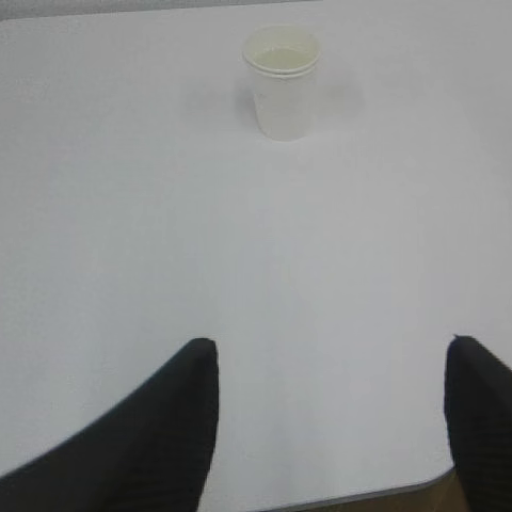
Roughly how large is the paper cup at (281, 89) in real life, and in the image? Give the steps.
Real span ≈ 10.4 cm
Endpoints: (281, 26), (281, 140)
Apparent span = 140 − 26 = 114 px
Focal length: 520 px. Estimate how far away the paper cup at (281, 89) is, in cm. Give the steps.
Depth = focal length × real span ÷ apparent span = 520 × 10.4 ÷ 114 = 47.4 cm
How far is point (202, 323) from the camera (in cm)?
39.2
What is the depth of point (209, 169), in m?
0.491
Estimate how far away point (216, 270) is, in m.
0.421
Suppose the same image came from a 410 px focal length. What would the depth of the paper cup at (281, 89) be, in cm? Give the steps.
Depth = focal length × real span ÷ apparent span = 410 × 10.4 ÷ 114 = 37.4 cm
